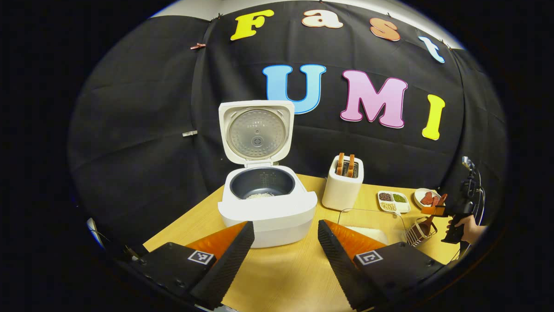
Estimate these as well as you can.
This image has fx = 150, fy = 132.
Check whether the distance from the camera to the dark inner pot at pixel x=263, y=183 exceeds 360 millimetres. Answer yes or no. Yes.
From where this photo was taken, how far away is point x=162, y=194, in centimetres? Roughly 67.2 centimetres.
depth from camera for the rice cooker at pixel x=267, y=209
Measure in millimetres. Roughly 277 millimetres.
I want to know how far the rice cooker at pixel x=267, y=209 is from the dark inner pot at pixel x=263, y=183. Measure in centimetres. Roughly 26.0 centimetres.
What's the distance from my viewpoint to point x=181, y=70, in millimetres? Roughly 612 millimetres.
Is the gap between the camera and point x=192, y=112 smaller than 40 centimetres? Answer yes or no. No.
